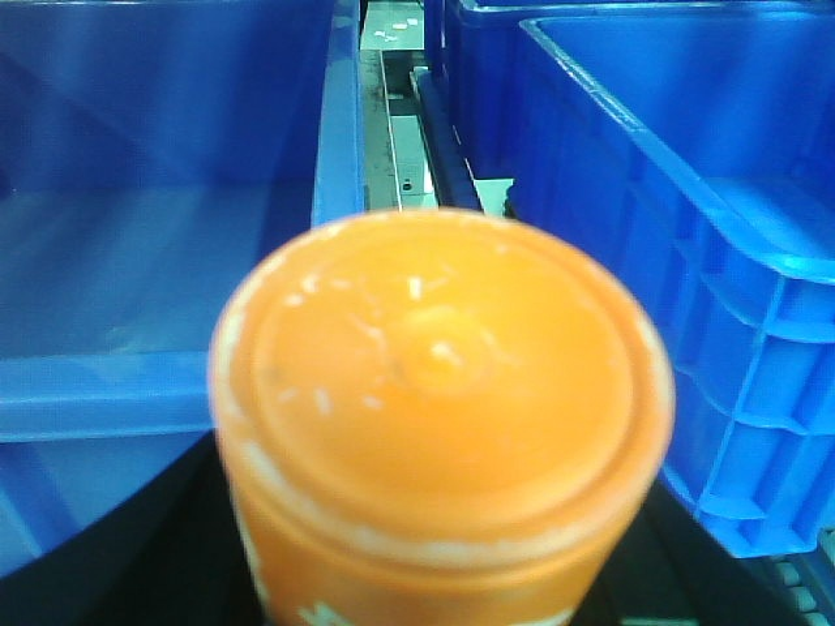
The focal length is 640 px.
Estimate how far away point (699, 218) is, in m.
0.266
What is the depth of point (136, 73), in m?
0.534
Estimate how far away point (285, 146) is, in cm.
57.4
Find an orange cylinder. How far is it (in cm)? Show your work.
Location: (442, 391)
Endpoints: (214, 417), (672, 417)
Span in pixels = 672 - 214 = 458 px
Real span ≈ 5.2 cm
Depth = focal length × real span / span in pixels = 640 × 5.2 / 458 = 7.3 cm
